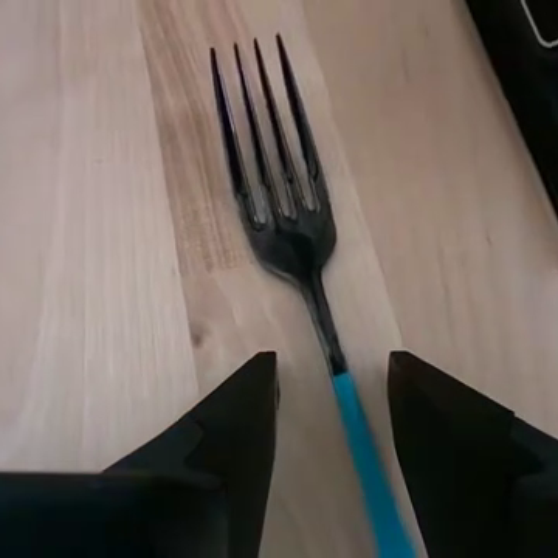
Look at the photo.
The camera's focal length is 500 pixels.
Cropping steadily from the right border, which object starts losing pixels first: the fork at pixel (290, 230) or the blue handle at pixel (380, 509)?
the blue handle
If a caption for this image read 'the fork at pixel (290, 230) is on the right, the blue handle at pixel (380, 509) is on the left', would the caption contain an error?
yes
